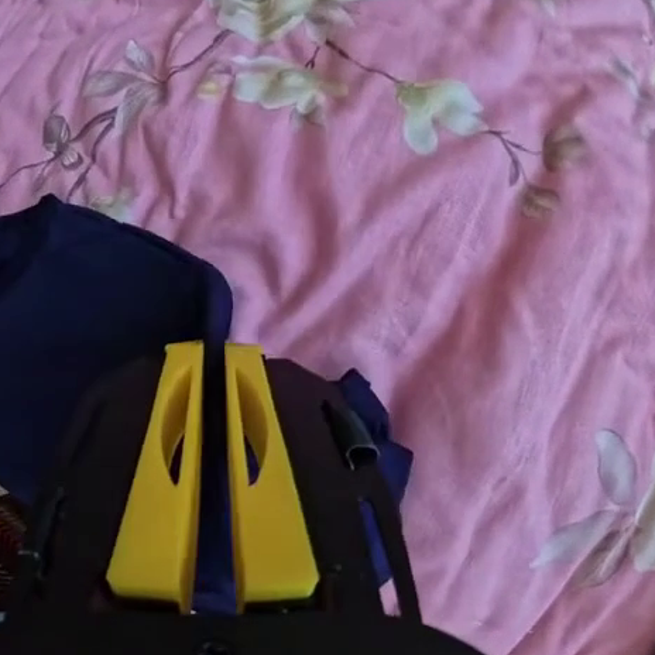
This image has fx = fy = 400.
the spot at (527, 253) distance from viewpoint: 19.1 centimetres
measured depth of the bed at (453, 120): 19.8 centimetres
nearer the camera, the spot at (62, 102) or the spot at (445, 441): The spot at (445, 441)
